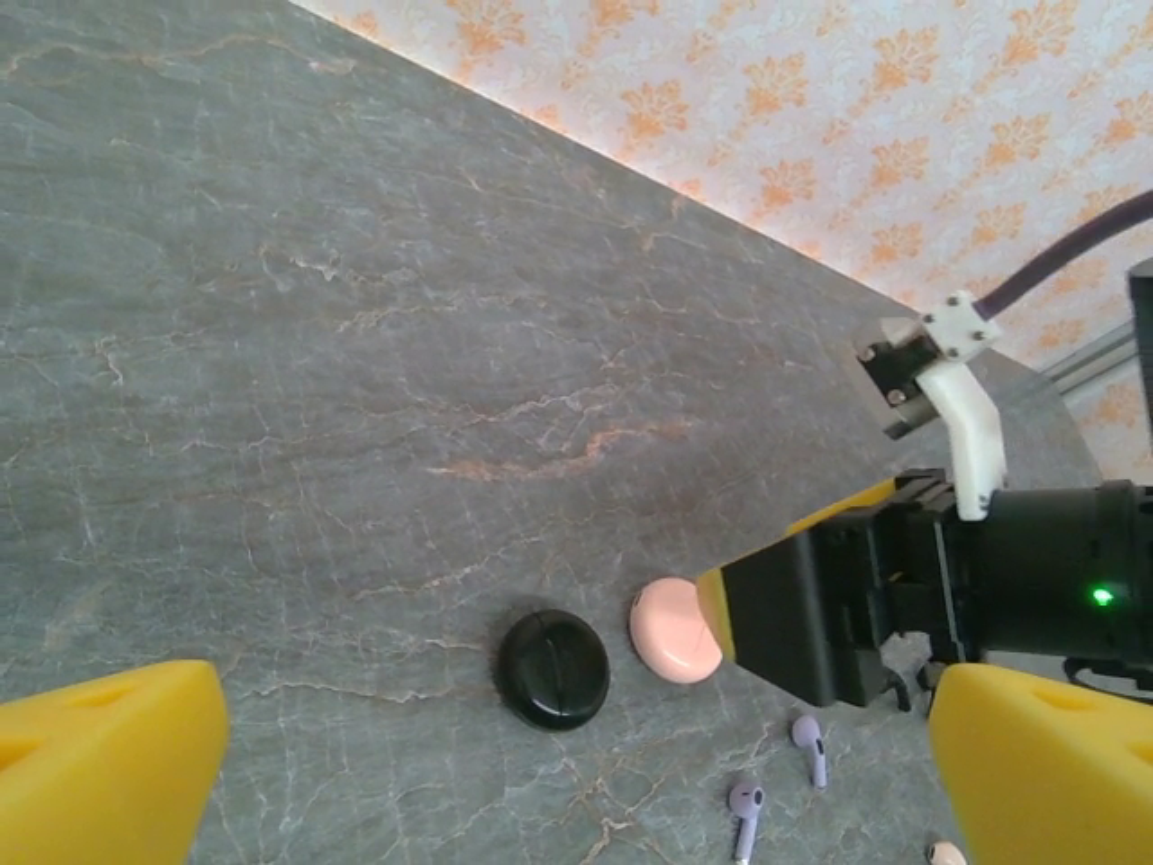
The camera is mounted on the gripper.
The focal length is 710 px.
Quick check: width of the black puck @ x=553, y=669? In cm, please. Somewhere near 4.9cm.
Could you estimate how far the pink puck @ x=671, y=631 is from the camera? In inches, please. That's 12.9in.
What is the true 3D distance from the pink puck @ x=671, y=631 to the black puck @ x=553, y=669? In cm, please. roughly 6.8cm
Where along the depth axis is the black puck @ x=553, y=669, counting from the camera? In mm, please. It's roughly 286mm from the lens.
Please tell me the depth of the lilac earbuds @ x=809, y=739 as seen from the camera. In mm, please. Somewhere near 348mm.
